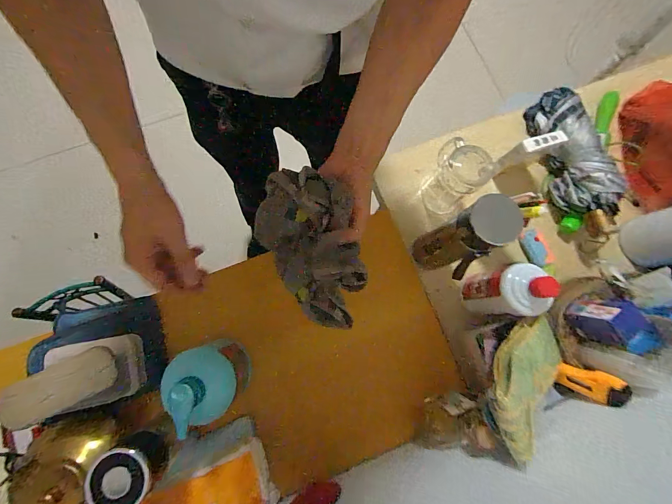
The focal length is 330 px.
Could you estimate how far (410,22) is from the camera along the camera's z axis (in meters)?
0.364

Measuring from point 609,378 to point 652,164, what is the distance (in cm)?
50.1

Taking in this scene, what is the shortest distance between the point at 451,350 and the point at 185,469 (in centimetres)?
46.0

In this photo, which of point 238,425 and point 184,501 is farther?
point 238,425

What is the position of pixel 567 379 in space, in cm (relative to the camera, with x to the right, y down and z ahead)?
(34.8, 19.3, 53.2)

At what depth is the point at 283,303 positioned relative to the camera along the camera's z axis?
2.281 ft

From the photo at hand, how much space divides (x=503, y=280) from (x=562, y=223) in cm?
26.7

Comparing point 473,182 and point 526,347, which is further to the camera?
point 473,182

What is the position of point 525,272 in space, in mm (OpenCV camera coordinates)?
(274, 29, 507)

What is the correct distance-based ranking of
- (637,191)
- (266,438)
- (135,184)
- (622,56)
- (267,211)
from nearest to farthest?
1. (135,184)
2. (267,211)
3. (266,438)
4. (637,191)
5. (622,56)

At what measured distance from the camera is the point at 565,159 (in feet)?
2.197

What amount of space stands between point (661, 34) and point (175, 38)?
54.35 inches

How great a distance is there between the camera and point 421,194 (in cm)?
68.6

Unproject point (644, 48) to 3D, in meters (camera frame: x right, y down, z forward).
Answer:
(0.947, -0.628, 1.084)

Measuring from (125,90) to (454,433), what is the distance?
0.645m

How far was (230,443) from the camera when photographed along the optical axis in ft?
1.762

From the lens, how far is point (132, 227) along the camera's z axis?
354 millimetres

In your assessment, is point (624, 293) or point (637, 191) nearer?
point (624, 293)

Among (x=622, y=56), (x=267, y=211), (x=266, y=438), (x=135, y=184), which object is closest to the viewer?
(x=135, y=184)

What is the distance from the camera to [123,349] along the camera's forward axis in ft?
1.716

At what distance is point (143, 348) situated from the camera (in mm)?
543

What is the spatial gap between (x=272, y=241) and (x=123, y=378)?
0.335 metres

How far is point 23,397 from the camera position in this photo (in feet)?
1.429
